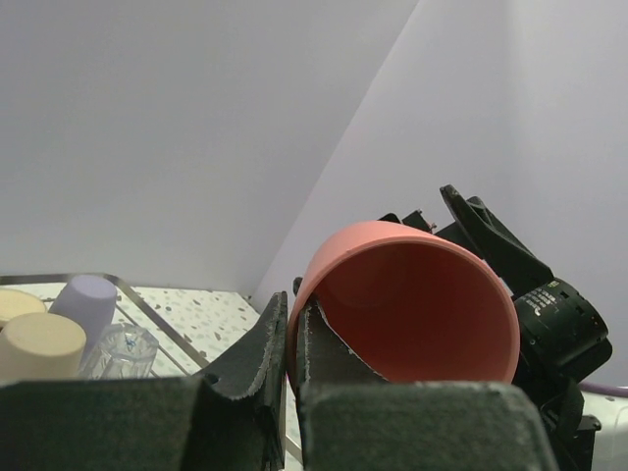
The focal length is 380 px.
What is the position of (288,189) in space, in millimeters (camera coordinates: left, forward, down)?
(77, 950, -121)

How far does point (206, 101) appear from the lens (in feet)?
2.237

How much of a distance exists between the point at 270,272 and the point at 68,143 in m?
0.587

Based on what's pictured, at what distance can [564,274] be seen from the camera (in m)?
0.667

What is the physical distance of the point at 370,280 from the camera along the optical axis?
0.634 ft

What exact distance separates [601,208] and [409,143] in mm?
393

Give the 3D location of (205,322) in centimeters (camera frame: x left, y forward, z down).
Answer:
(23.8, 79.1, 17.3)

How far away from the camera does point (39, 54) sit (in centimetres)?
49.0

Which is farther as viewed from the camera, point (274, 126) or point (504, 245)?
point (274, 126)

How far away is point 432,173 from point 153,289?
0.643 m

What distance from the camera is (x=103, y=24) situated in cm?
52.0

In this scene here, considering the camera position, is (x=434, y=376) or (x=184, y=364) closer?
(x=434, y=376)

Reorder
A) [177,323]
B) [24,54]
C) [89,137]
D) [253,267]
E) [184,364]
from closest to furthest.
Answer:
[24,54] → [89,137] → [184,364] → [177,323] → [253,267]

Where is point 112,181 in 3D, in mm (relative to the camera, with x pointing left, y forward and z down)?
(348, 635, -96)

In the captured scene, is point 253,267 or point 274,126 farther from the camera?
point 253,267

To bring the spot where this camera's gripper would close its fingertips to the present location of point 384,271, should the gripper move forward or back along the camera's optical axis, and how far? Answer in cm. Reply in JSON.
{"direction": "forward", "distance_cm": 4.4}

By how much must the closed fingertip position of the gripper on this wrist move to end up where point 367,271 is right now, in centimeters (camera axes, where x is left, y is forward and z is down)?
(-3.2, 4.4, -0.8)

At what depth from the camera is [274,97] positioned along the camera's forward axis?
0.780 metres

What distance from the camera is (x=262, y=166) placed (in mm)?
852

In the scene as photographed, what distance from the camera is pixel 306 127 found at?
0.885 m

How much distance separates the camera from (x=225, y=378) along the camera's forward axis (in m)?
0.074

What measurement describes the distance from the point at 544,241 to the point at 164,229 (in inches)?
28.32

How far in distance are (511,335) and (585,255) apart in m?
0.659

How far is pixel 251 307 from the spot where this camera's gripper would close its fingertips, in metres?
0.855

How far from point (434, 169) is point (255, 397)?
82.9 cm

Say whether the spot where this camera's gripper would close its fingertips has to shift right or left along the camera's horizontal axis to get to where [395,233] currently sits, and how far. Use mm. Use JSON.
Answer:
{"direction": "right", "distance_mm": 32}

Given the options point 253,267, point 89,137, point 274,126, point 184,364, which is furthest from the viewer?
point 253,267
